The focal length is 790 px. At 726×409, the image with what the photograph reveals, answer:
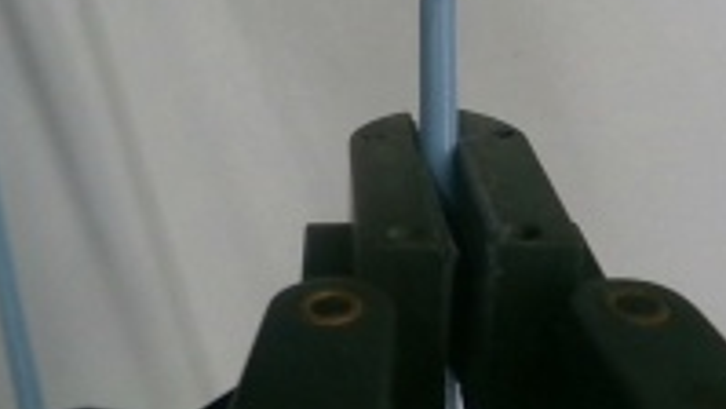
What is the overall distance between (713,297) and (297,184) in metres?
0.139

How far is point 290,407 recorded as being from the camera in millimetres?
63

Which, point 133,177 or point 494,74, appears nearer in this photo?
point 133,177

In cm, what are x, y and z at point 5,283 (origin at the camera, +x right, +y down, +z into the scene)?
(-8.9, 1.9, 19.7)

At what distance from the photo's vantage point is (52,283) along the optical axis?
0.658 ft

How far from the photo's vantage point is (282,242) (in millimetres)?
220

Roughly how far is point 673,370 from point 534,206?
0.026 m

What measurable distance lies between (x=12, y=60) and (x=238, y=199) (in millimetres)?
71

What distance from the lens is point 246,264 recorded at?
0.216m

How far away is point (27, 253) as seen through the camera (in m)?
0.200

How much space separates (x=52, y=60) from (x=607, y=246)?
0.567 ft

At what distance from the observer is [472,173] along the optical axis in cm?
9.4

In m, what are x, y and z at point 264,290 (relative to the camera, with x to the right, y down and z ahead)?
(-0.027, 0.023, 0.216)

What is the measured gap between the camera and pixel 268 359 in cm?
6.8

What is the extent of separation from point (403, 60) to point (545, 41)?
52 mm

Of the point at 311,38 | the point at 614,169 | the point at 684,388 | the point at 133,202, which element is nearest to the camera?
the point at 684,388

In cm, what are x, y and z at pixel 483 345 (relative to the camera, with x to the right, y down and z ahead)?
(1.3, 1.5, 8.4)

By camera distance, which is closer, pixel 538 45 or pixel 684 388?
pixel 684 388

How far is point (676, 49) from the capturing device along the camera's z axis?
0.275 m

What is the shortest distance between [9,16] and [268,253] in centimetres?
9.6

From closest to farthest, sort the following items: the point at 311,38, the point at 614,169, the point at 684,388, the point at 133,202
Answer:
the point at 684,388 → the point at 133,202 → the point at 311,38 → the point at 614,169

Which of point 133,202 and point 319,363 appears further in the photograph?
point 133,202

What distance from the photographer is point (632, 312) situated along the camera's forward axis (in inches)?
3.02
